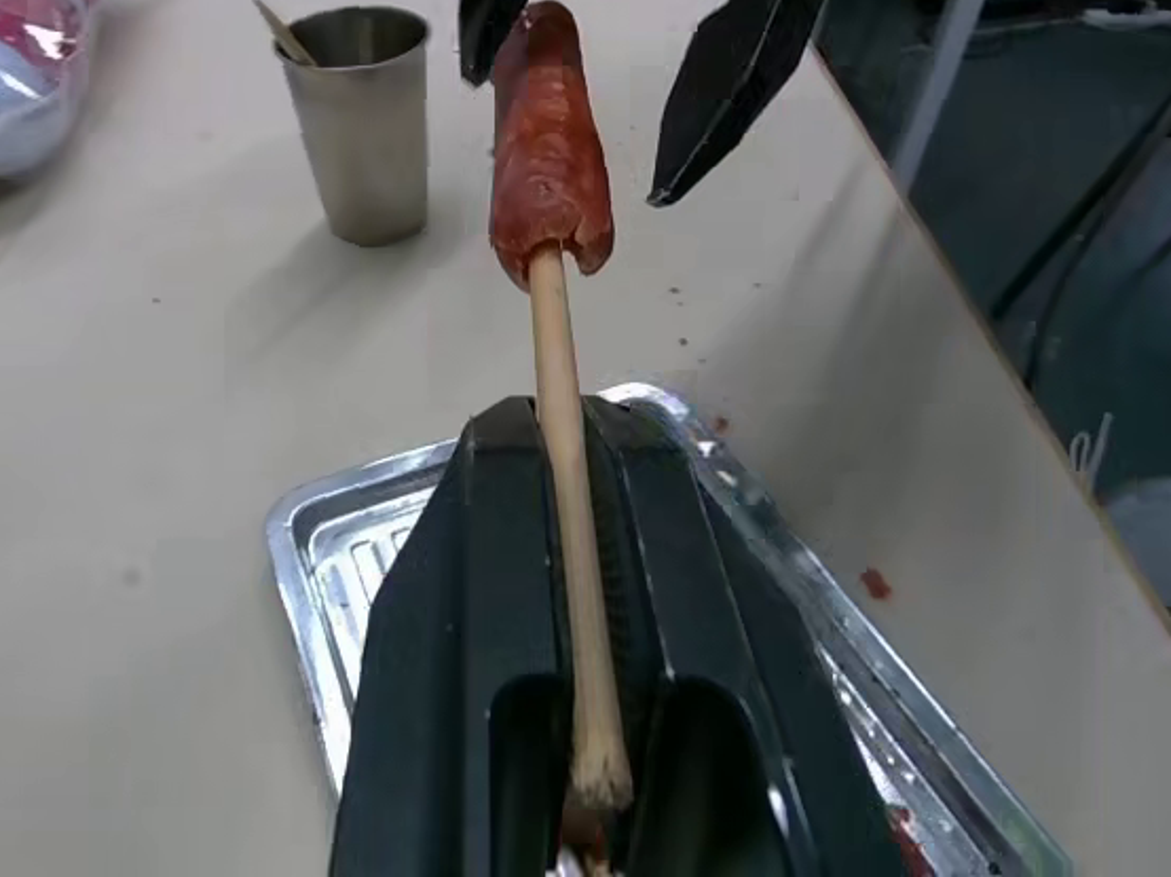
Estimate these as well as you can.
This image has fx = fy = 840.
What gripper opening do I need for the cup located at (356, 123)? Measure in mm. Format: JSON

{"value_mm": 51}

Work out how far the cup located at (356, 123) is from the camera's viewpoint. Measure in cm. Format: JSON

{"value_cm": 33.0}

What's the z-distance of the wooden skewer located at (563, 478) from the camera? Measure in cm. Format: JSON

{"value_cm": 7.9}

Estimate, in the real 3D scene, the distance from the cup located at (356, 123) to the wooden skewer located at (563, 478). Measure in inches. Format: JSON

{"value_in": 11.0}

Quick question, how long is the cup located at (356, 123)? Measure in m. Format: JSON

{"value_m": 0.097}

